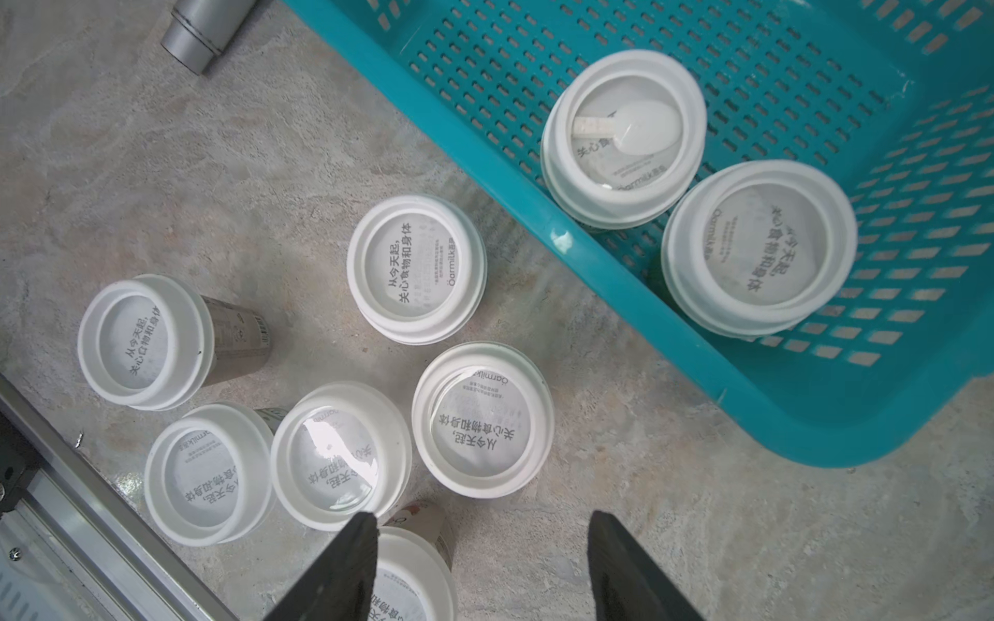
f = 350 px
Question: If a tag for the gripper must sit beside it facing away from the yogurt cup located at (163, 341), should it go on the gripper's right or left side? Format: JSON
Answer: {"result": "right"}

Question: Suppose the picture were reflected as in a mirror. Where would the yogurt cup sit relative to the gripper, left or right? Format: JSON
Answer: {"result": "right"}

